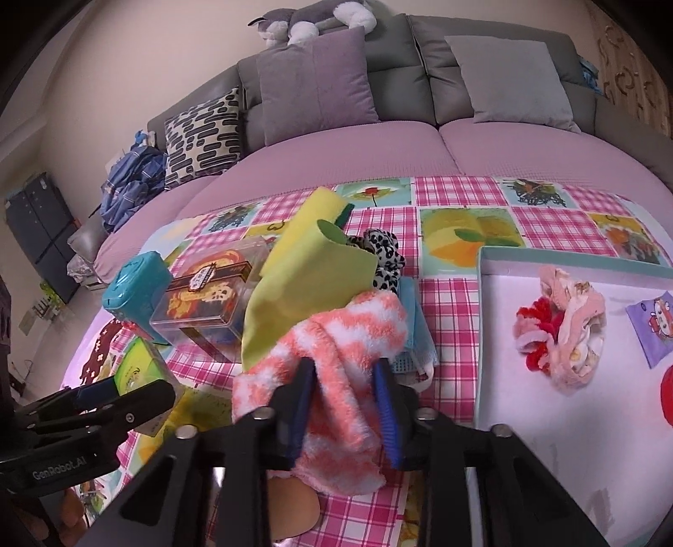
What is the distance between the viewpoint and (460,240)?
23.7 centimetres

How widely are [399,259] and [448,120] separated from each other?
84.5cm

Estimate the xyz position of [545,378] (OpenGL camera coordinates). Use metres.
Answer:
(0.135, -0.054, -0.125)

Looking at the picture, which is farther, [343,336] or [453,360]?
[453,360]

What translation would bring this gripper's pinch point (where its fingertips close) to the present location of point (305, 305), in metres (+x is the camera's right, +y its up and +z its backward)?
(-0.021, 0.032, -0.012)

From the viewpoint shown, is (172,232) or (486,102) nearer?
(172,232)

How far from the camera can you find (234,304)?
0.171 metres

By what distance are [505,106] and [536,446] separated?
0.854m

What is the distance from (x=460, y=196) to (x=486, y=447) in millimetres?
305

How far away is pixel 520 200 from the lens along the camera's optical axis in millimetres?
260

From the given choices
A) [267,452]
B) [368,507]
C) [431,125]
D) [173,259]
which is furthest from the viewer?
[431,125]

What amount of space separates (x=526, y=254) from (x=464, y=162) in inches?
15.45

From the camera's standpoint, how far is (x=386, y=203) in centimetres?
31.3

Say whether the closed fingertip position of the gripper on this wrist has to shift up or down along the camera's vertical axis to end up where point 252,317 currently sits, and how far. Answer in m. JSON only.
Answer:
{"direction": "up", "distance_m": 0.024}

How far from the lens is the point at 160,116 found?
959mm

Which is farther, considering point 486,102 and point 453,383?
point 486,102

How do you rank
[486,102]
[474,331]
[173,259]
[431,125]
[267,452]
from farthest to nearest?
[431,125] > [486,102] > [173,259] > [474,331] > [267,452]

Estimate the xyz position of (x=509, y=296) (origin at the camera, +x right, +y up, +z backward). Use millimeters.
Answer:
(133, 0, -174)

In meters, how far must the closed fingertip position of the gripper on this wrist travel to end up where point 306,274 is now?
0.051

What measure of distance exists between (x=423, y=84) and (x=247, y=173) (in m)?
0.685

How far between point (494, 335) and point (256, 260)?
190mm

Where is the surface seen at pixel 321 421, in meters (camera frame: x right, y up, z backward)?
(-0.008, -0.053, -0.101)

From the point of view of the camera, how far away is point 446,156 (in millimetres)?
456

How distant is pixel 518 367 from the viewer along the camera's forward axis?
0.138m

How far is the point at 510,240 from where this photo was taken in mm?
220

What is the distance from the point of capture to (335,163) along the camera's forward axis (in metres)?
0.489

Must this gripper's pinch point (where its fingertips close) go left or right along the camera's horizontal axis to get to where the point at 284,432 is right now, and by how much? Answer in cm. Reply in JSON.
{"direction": "left", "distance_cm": 1.9}
